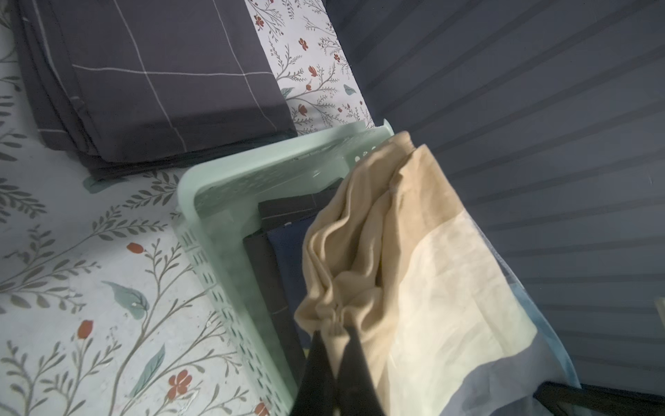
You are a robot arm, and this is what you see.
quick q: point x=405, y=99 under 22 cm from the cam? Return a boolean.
false

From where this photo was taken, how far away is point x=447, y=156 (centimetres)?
44.1

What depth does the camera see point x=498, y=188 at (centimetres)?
41.3

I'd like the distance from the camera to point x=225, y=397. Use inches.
7.1

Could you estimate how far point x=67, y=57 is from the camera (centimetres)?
15.0

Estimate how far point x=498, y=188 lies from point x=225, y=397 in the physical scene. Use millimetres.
475

